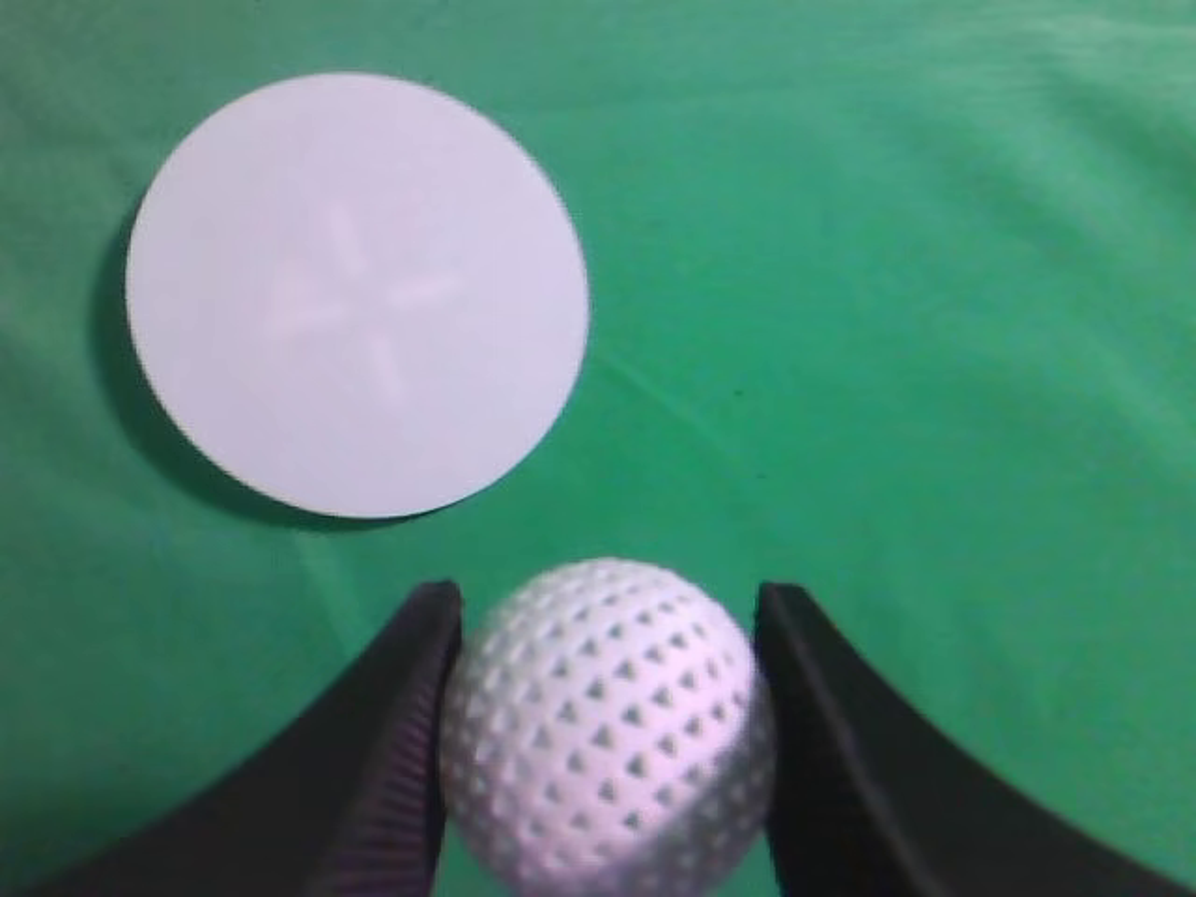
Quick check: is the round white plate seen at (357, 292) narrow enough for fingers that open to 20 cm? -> Yes
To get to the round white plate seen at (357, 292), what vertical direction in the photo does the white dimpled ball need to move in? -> Up
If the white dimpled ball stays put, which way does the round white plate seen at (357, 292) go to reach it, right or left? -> Right
